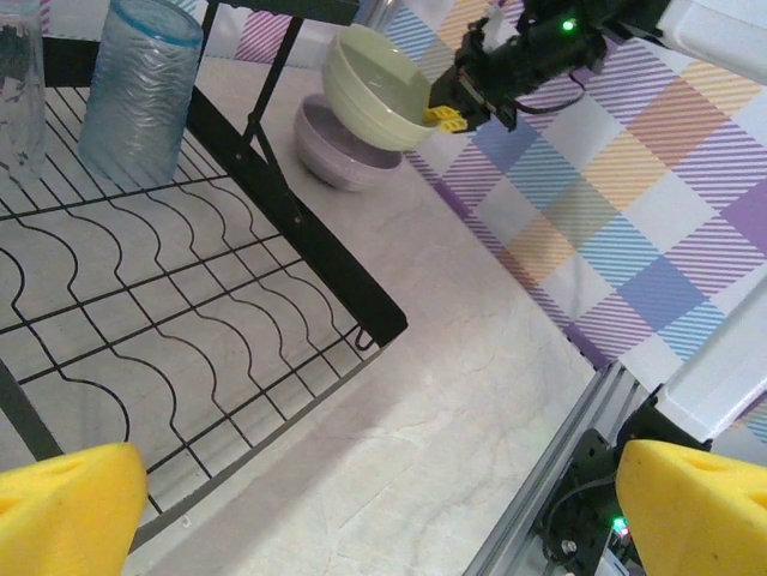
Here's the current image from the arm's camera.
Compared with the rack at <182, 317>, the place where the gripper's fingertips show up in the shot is lower.
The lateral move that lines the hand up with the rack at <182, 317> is 15.7 cm left.
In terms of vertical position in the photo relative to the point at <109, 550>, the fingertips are further up.
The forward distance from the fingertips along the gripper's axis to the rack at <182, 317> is 26.4 cm.
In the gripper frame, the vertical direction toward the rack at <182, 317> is down.
